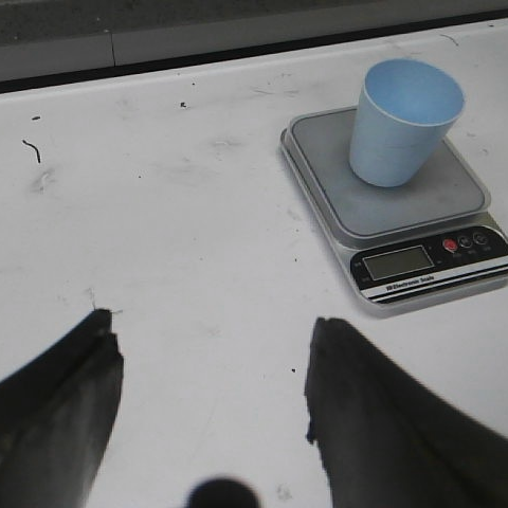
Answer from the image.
Is the cup too wide for the fingers, given they open to 3.4cm? (Y/N) Y
State which way the cup must move sideways for it to be horizontally centred in the photo. left
In the image, to move the cup to the scale at pixel (x=418, y=243), is the direction down or up? down
